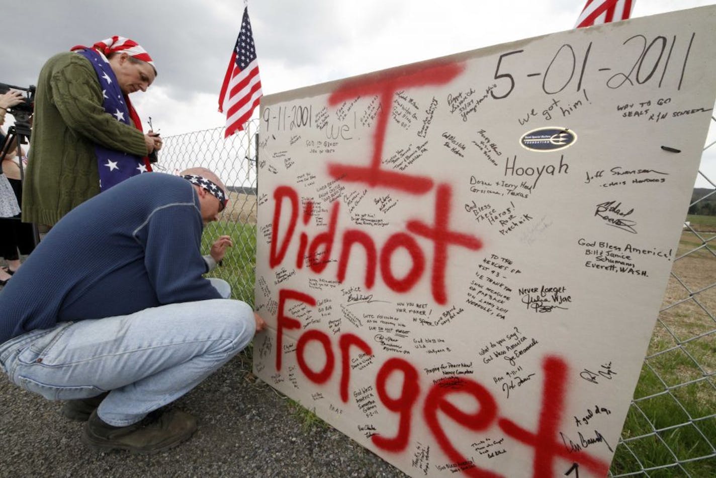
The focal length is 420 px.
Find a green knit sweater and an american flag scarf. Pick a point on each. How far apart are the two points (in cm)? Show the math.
Green knit sweater: at (69, 139), depth ≈ 155.8 cm
American flag scarf: at (123, 112), depth ≈ 164.5 cm
Gap in the image plane ≈ 19.7 cm
Depth gap = 164.5 - 155.8 = 8.7 cm
Distance = √(gap in the image plane² + depth gap²) = √(19.7² + 8.7²) = 21.5 cm
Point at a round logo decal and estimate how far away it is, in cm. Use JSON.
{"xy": [548, 139], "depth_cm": 99.1}
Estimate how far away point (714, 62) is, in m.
0.841
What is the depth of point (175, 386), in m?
1.284
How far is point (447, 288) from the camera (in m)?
1.152
